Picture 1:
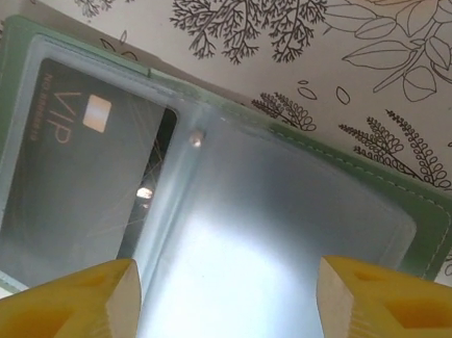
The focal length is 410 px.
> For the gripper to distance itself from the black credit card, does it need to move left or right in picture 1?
right
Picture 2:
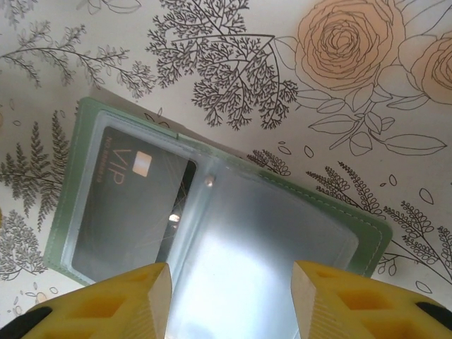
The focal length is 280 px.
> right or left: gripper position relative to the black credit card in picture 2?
right
